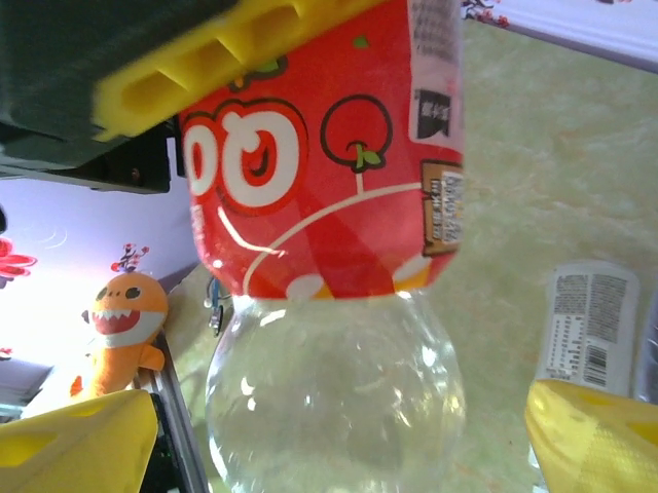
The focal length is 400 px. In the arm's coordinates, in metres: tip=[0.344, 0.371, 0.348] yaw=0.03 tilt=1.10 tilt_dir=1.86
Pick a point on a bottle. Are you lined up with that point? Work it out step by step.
Bottle: at (323, 159)
Spot straight below the gripper: (518, 484)
Offset right in the image ≈ 0.020 m (as if seen from straight overhead; perspective puts the point's pixel left of the landing spot)
Offset up in the image ≈ 0.030 m
Image right, in the arm's axes = (cos(yaw), sin(yaw)) = (cos(0.03), sin(0.03)) = (1.000, 0.030)
Image up, in the arm's axes = (-sin(yaw), cos(yaw)) = (-0.030, 1.000)
Move = offset right · image right + offset up · image up = 0.020 · (1.000, 0.030) + 0.030 · (-0.030, 1.000) = (0.019, 0.031) m
Target = tip + move = (0.344, 0.371) + (0.019, 0.031) = (0.363, 0.402) m
Length of the move = √(0.019² + 0.031²) = 0.036 m
Lined up (within 0.02 m)? 0.036 ≥ 0.02, so no
